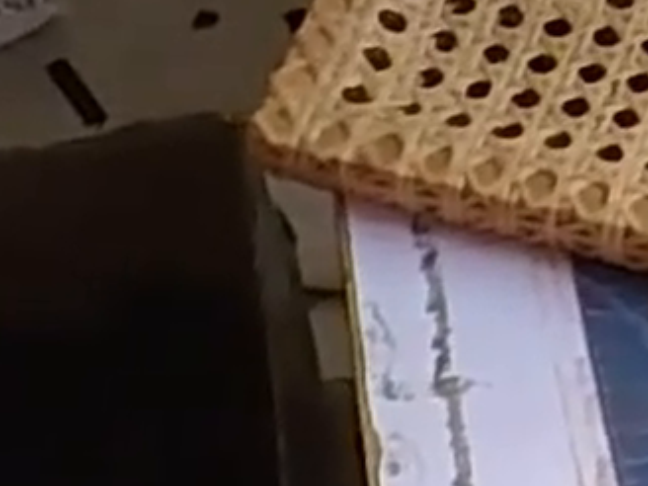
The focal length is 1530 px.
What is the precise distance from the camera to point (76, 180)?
1.12m

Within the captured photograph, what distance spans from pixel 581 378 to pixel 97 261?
24.56 inches

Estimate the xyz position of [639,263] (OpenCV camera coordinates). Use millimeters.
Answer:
(125, 9, 600)

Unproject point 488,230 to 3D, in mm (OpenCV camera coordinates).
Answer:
(67, -5, 622)

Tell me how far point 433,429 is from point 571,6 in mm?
208

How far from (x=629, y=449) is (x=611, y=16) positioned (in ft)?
0.67

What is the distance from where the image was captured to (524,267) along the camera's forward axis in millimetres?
621

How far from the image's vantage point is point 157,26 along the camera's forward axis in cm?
186.0

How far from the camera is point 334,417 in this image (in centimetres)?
135.4

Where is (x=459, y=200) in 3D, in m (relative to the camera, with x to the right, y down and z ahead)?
(0.055, -0.017, 0.618)

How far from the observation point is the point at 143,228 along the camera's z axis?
113.7cm

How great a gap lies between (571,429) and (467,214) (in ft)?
0.33

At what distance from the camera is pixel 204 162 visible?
1104 millimetres

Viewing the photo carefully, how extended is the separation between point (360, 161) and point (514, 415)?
0.12 m

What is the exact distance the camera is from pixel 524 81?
65.1 centimetres

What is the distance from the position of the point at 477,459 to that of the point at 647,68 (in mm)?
191

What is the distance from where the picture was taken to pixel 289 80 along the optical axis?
0.65 meters

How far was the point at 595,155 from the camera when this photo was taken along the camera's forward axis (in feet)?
2.03
